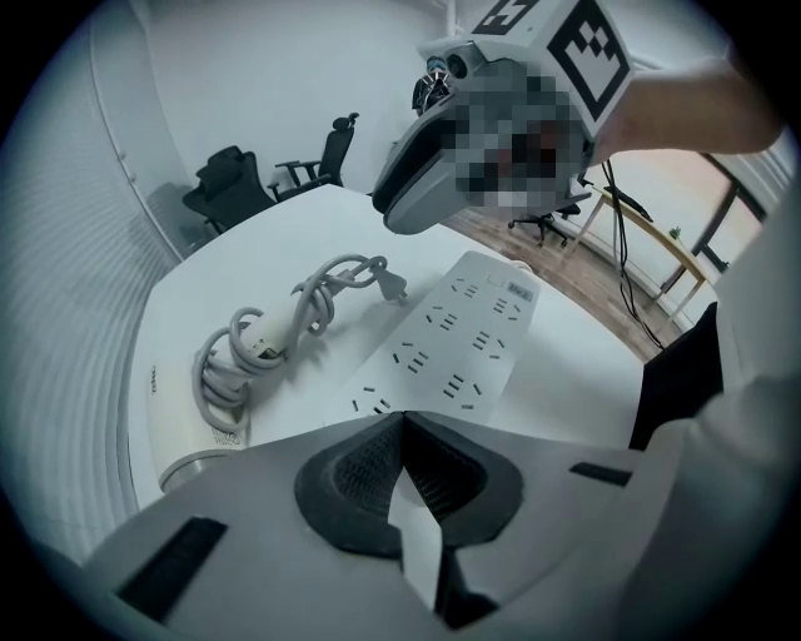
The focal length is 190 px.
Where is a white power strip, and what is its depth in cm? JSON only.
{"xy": [448, 359], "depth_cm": 12.9}
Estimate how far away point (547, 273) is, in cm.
132.6
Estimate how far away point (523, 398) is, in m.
0.14
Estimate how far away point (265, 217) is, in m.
0.39
